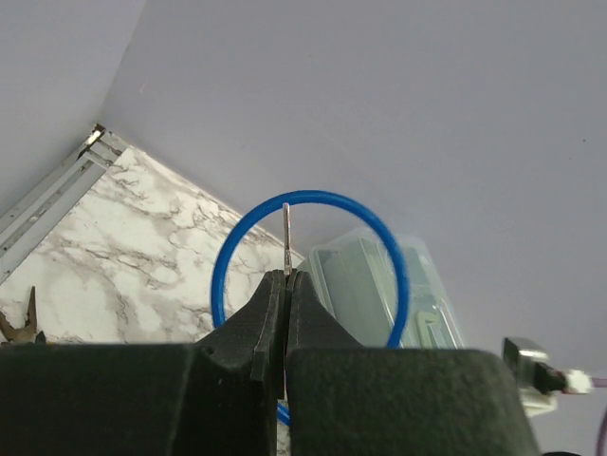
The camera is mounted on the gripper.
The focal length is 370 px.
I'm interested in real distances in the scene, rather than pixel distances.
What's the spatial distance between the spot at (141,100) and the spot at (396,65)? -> Around 15.5 in
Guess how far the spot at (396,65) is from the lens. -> Around 19.6 in
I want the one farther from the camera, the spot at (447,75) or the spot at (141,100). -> The spot at (141,100)
